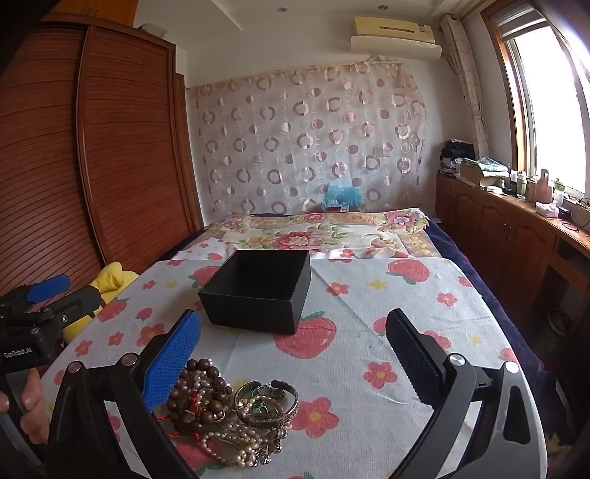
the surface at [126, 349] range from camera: 25cm
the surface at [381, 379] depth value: 19cm
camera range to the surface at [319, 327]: 28cm
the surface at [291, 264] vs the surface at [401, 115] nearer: the surface at [291, 264]
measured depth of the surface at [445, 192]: 172cm
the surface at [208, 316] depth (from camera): 29cm
